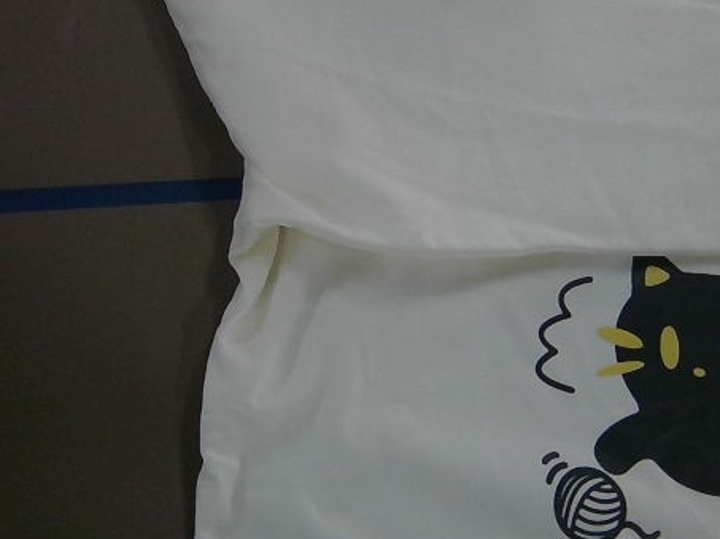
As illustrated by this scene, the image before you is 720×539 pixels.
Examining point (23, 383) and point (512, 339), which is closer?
point (23, 383)

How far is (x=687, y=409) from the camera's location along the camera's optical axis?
324 mm

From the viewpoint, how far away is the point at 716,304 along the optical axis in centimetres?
33.9

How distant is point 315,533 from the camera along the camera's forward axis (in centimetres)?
28.3

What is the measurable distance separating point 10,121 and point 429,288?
0.626ft

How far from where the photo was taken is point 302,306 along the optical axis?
30.5 centimetres

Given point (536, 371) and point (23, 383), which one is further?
point (536, 371)

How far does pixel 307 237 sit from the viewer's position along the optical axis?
1.028ft

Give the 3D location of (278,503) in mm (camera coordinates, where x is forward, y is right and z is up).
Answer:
(283, -31, -90)

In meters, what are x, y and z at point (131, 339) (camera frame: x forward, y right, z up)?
(0.293, -0.092, -0.028)

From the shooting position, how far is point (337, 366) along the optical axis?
301 mm

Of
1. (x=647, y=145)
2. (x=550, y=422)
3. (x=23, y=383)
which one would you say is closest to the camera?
(x=23, y=383)

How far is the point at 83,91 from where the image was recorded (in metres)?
0.315

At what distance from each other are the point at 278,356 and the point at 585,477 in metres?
0.136

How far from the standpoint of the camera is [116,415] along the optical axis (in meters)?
0.285

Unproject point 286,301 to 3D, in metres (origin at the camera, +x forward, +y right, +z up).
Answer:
(0.304, -0.030, -0.013)

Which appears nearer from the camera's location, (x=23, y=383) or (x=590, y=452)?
(x=23, y=383)

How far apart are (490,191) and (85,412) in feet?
0.637

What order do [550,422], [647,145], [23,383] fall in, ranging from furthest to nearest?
[647,145] > [550,422] > [23,383]

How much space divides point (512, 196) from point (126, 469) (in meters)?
0.199

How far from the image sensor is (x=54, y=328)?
0.947 feet

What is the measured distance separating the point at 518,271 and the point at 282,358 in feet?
0.362
